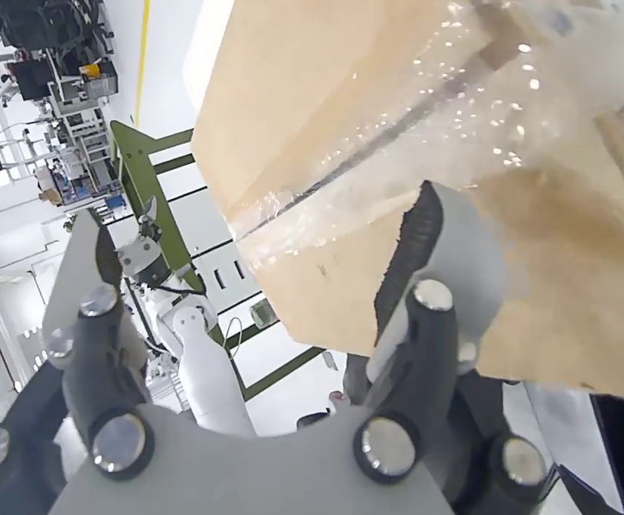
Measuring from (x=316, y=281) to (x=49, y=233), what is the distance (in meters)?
7.076

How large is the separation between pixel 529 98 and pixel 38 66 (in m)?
4.684

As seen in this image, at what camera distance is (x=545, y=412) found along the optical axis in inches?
27.98

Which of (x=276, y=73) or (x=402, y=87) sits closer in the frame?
(x=402, y=87)

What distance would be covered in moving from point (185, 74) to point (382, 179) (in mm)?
670

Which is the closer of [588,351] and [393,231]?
[588,351]

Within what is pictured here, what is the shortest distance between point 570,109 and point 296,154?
5.57 inches

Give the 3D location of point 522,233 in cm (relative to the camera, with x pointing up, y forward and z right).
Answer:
(0.9, 13.5, 7.6)

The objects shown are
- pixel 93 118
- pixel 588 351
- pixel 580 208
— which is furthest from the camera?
pixel 93 118

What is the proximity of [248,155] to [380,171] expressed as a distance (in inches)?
5.30

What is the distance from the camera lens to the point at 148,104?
300.3 cm

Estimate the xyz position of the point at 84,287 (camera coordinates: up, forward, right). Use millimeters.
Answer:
(-9, 86, -60)

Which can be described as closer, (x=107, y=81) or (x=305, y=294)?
(x=305, y=294)

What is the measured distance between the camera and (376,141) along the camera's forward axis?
0.160 m

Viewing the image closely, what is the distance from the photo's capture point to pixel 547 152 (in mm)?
114

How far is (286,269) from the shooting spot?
1.020ft

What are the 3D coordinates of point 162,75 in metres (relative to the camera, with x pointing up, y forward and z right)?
(1.399, 2.438, -1.171)

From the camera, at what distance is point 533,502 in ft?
0.240

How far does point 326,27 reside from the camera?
145mm

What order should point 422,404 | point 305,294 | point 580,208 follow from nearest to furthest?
1. point 422,404
2. point 580,208
3. point 305,294

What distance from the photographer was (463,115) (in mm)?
126

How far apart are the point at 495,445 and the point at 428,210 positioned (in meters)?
0.056

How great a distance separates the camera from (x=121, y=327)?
8.2cm
